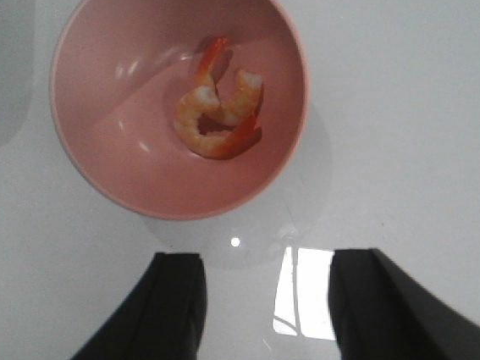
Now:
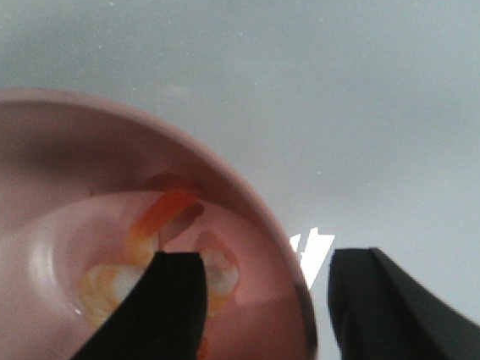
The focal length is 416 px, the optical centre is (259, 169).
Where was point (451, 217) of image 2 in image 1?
[382, 33]
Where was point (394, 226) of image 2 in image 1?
[351, 48]
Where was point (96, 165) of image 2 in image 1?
[177, 39]
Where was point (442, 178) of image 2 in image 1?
[369, 12]
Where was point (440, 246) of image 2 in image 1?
[382, 53]
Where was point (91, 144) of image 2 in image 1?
[174, 20]
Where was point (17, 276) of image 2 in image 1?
[144, 123]
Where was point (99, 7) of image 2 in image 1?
out of view
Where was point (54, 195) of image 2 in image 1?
[156, 69]
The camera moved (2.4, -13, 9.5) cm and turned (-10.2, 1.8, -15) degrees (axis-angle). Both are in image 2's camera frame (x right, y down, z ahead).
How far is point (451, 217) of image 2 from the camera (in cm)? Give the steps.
Same point in image 1: (382, 33)
Lens distortion: small
Without the rotation = (382, 33) rotated by (10.2, -1.8, 15) degrees = (419, -14)
Shift in y = -14 − 217 = -231 px
Pixels from centre = -14 − 169 = -183 px
Depth = (focal length × move down − pixels from centre × move ahead) ÷ shift = (416 × (-13) − (-183) × 9.5) ÷ (-231) = (-5408 − (-1738.5)) ÷ (-231) = -3669.5 ÷ (-231) = 15.9 cm
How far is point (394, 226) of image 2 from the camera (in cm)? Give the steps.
Same point in image 1: (351, 48)
Lens distortion: small
Without the rotation = (351, 48) rotated by (10.2, -1.8, 15) degrees = (383, -7)
Shift in y = -7 − 226 = -233 px
Pixels from centre = -7 − 169 = -176 px
Depth = (focal length × move down − pixels from centre × move ahead) ÷ shift = (416 × (-13) − (-176) × 9.5) ÷ (-233) = (-5408 − (-1672)) ÷ (-233) = -3736 ÷ (-233) = 16.0 cm
